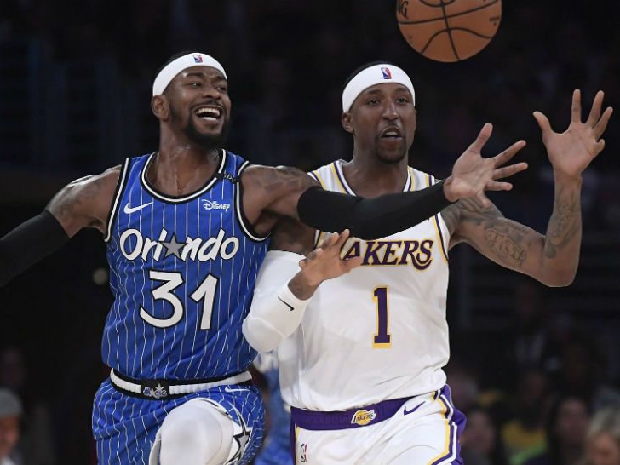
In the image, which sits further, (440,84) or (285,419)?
(440,84)

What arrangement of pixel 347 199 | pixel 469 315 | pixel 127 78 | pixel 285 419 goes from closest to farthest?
1. pixel 347 199
2. pixel 285 419
3. pixel 469 315
4. pixel 127 78

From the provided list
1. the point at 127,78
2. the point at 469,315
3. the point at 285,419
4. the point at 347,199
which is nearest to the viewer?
the point at 347,199

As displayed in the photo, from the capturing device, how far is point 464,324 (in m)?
21.8

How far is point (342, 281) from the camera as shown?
11002 millimetres

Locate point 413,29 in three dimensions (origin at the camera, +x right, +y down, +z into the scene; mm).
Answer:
(496, -974, 12192)

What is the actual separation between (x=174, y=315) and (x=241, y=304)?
1.16 feet

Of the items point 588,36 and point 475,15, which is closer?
point 475,15

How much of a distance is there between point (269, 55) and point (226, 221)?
16853 millimetres

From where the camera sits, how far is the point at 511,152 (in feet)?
32.0

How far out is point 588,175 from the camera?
23.4m

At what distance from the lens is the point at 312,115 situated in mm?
25017

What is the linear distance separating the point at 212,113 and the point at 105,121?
1217cm

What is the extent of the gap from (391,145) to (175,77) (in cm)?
100

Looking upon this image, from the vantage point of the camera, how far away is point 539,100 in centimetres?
2477

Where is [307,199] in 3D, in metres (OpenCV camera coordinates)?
(-0.01, -0.14, 10.59)

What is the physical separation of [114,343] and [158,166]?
840 mm

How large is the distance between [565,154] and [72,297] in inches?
553

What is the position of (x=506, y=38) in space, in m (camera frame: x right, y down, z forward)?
(2.05, -2.02, 26.53)

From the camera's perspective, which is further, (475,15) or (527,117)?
(527,117)

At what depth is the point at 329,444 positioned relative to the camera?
10923 mm

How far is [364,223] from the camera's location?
10.2 metres

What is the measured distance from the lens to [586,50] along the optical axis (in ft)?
86.3
